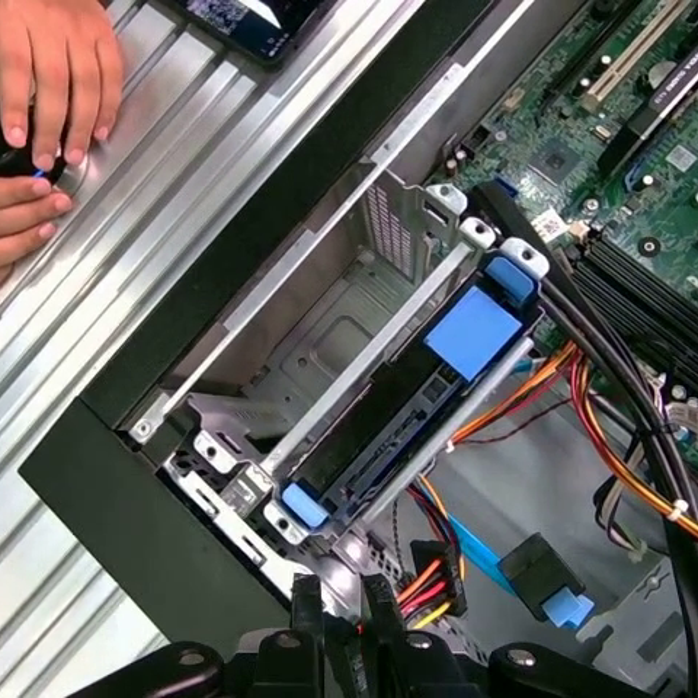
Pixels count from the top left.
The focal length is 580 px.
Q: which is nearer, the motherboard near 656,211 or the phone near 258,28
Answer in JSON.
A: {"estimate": "motherboard"}
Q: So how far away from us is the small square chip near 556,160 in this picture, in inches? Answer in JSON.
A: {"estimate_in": 13.1}
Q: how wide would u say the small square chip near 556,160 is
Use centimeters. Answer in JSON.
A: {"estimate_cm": 2.2}
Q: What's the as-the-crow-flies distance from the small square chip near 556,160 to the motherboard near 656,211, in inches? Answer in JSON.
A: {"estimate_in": 2.5}
